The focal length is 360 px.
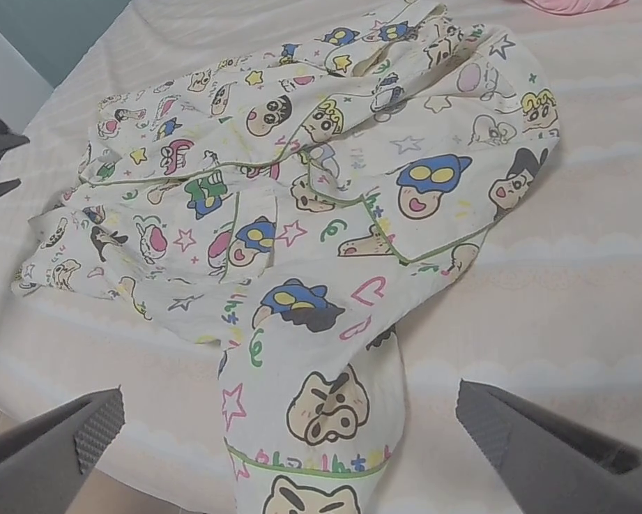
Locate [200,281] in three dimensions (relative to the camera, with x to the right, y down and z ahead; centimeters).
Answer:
(-9.7, 2.1, 28.4)

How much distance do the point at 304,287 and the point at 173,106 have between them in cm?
35.1

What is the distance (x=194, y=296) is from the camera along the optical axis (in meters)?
0.259

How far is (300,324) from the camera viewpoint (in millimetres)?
209

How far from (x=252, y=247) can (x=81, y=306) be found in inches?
8.16

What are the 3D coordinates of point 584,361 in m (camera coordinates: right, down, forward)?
(0.149, 0.061, 0.180)

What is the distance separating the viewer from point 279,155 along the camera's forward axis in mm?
318

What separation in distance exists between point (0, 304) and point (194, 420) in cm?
39.7

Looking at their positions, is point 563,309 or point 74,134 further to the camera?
point 74,134

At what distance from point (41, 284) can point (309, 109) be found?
1.235 feet

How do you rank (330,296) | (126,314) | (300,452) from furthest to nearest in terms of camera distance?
(126,314)
(330,296)
(300,452)

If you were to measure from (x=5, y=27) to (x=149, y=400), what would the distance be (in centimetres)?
267.6

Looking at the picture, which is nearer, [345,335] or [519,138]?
[345,335]

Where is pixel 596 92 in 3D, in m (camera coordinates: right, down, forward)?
(0.239, -0.131, 0.249)

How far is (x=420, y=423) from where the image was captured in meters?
0.196

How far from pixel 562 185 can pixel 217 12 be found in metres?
0.724

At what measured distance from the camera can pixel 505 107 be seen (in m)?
0.264

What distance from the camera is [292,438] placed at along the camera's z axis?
0.570 feet

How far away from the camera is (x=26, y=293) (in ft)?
1.239

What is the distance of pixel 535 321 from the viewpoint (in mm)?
200

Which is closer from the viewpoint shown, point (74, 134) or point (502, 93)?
point (502, 93)

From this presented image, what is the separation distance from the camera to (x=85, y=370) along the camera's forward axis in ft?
0.952

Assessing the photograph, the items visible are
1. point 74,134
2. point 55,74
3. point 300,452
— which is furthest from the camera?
point 55,74
